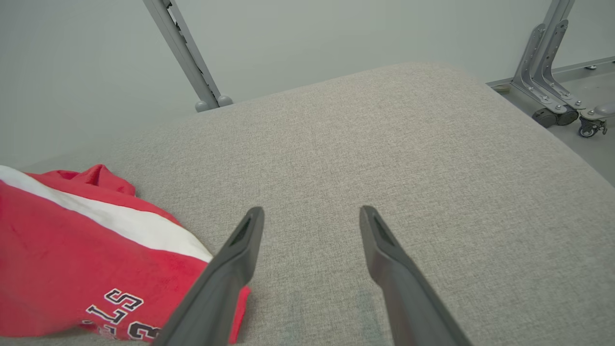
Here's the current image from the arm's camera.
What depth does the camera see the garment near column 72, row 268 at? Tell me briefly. About 159 mm from the camera.
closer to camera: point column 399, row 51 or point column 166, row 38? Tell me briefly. Point column 166, row 38, by the look of it.
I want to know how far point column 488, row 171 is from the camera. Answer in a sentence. That's 206 mm.
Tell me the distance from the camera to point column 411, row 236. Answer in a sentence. It's 181 mm away.
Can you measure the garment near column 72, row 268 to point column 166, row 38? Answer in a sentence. I'd say 616 mm.
